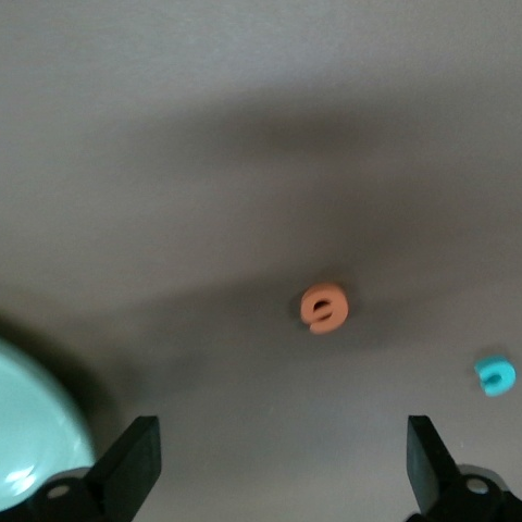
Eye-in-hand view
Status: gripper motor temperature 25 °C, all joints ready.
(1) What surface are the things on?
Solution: A plain grey surface
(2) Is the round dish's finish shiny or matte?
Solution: Shiny, with bright reflections
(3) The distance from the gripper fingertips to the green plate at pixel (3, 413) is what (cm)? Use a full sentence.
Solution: The distance from the fingertips to the green plate at pixel (3, 413) is 18.1 centimetres.
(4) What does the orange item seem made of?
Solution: Plastic or foam
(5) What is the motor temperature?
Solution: 25 °C
